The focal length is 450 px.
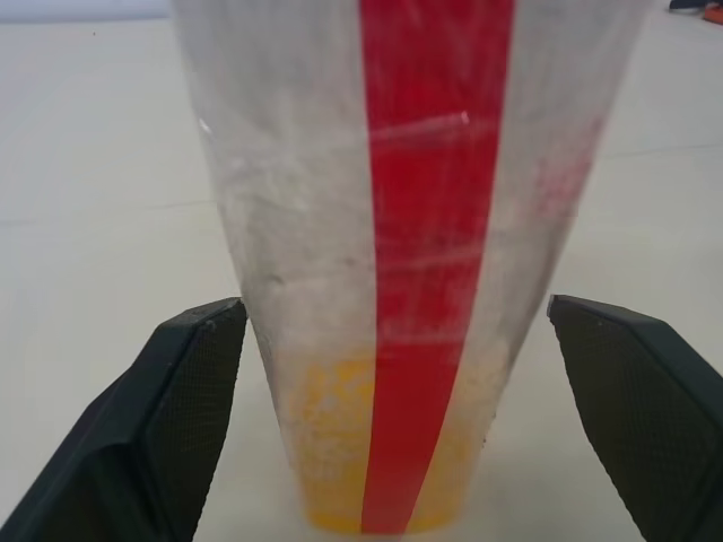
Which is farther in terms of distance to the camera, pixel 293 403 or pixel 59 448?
pixel 293 403

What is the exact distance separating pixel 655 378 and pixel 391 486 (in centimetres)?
5.2

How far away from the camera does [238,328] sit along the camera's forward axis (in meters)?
0.09

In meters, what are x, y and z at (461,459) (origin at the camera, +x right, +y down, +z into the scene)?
(0.021, 0.040, 0.095)

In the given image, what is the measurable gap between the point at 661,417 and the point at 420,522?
0.06 meters

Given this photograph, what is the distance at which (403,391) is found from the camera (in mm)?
79

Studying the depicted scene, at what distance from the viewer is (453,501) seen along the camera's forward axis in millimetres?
101

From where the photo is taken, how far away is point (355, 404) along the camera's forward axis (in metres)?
0.08

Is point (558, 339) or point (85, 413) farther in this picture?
point (558, 339)

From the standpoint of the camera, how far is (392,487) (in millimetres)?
89

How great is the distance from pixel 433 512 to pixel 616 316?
0.192ft

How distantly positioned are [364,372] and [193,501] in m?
0.03

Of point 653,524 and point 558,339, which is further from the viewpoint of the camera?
point 558,339

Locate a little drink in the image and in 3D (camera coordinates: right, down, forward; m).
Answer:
(380, 453), at (0.003, 0.033, 0.082)

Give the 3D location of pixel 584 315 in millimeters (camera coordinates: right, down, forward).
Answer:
(43, 8, 87)

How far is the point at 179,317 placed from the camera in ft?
0.27

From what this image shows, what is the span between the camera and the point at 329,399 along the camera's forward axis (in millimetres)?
78

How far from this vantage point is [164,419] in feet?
0.20
